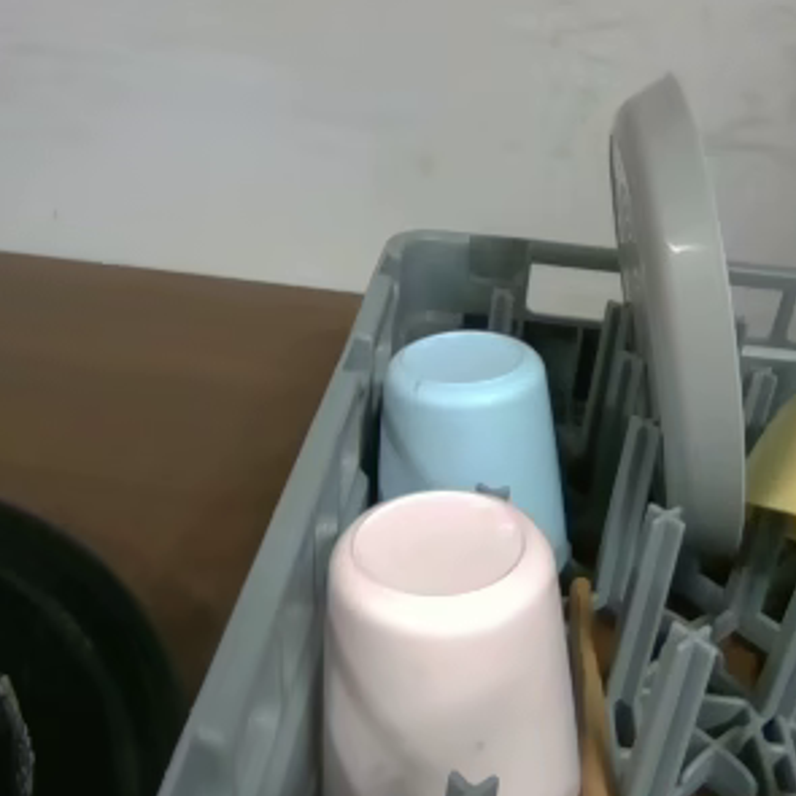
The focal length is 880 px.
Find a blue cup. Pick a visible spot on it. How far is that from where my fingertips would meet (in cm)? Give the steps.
Where the fingertips would meet: pixel (438, 723), depth ~ 9.5 cm
Blue cup: pixel (468, 430), depth ~ 29.7 cm
Forward = object depth - fingertip depth = 29.7 - 9.5 = 20.2 cm
Right of the fingertips ~ 1.0 cm
Down from the fingertips ~ -2.5 cm
Total distance = sqrt(forward**2 + right**2 + down**2) = sqrt(20.2**2 + 1.0**2 + (-2.5)**2) = 20.4 cm
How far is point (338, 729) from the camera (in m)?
0.222
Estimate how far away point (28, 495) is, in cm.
40.3
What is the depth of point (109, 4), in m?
0.559
